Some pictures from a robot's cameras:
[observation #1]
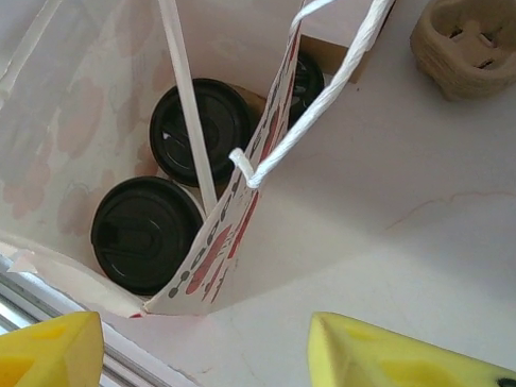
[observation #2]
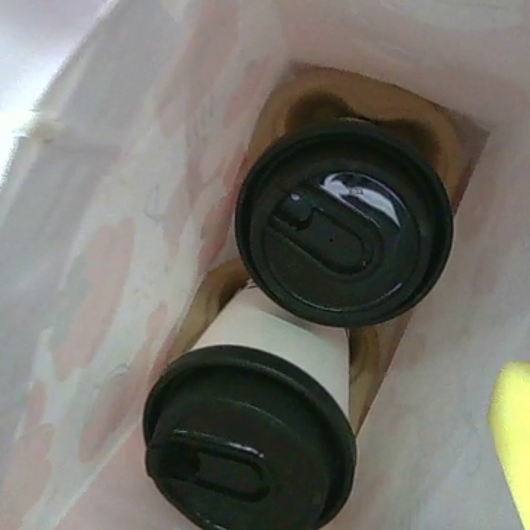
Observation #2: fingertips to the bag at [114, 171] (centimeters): 2.4 left, 0.7 up and 6.8 forward
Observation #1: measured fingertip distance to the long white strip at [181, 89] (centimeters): 23.5
